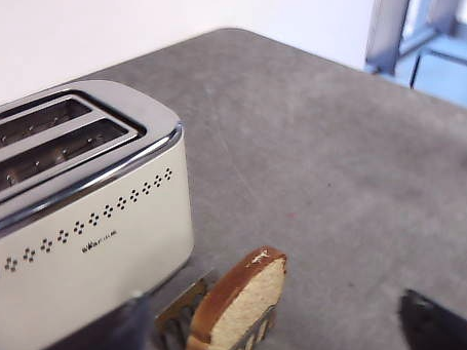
the rack at pixel x=180, y=319 vertical misalignment, end effector frame:
down by 19.7 centimeters
the rack at pixel x=180, y=319 L/R:
left
required lateral move for the toaster at pixel x=65, y=243:
left
